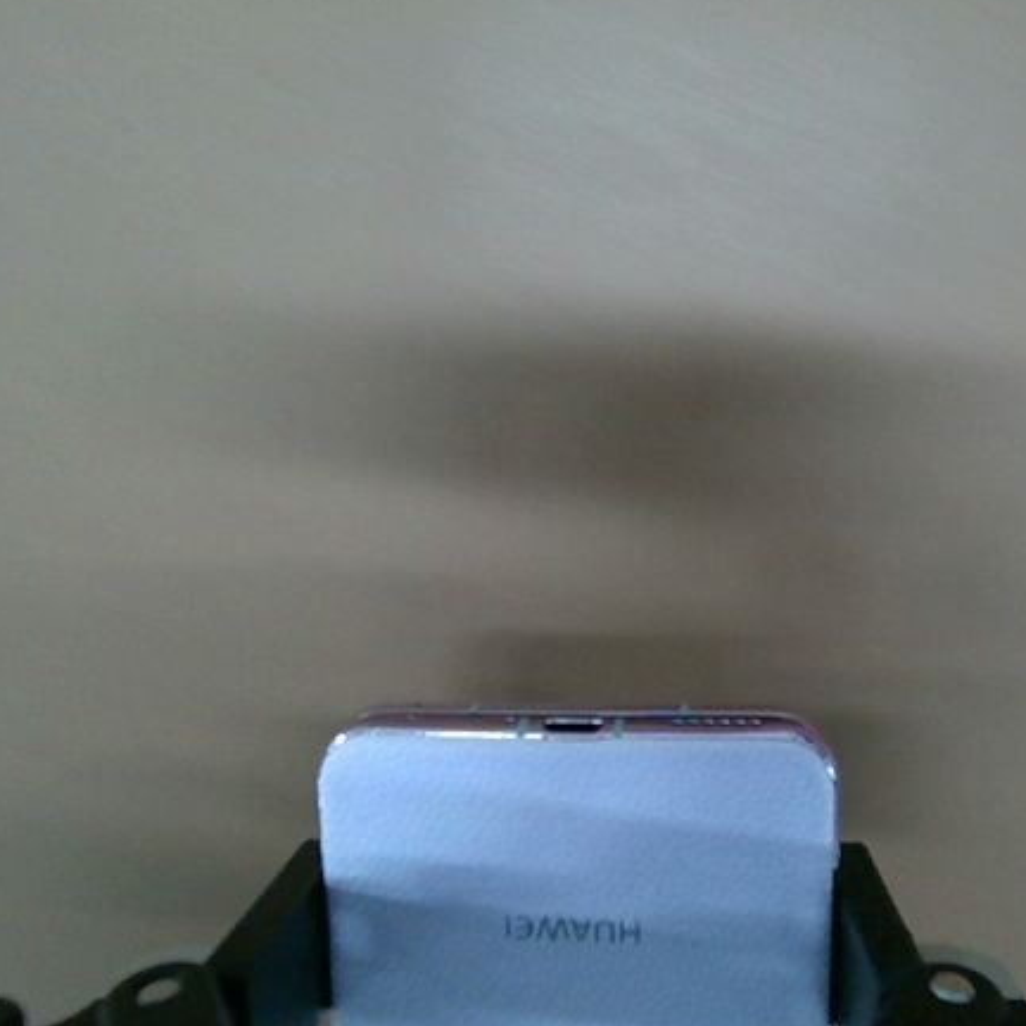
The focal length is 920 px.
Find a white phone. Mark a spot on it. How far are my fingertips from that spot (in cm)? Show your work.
Where the fingertips would meet: at (583, 873), depth ≈ 16.4 cm
White phone: at (578, 896), depth ≈ 12.7 cm
Ahead = object depth - fingertip depth = 12.7 - 16.4 = -3.7 cm
Right of the fingertips ≈ 0.2 cm
Down from the fingertips ≈ -1.1 cm
Total distance = sqrt(ahead^2 + right^2 + down^2) = sqrt((-3.7)^2 + 0.2^2 + (-1.1)^2) = 3.9 cm
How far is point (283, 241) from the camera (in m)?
0.18
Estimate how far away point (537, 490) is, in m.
0.19
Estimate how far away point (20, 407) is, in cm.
18.9
